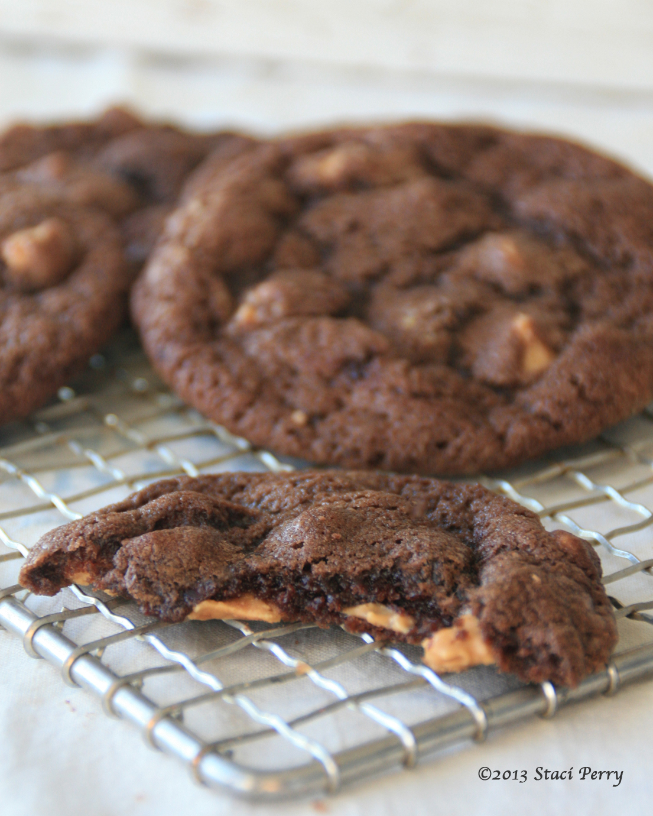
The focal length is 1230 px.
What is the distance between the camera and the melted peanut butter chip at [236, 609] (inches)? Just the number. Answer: 6.6
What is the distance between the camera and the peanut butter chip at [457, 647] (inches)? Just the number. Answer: 6.3
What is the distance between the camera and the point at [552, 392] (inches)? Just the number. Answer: 8.3
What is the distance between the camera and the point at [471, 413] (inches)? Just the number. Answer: 8.2
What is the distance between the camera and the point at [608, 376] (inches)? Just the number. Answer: 8.3
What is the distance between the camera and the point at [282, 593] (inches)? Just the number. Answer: 6.6
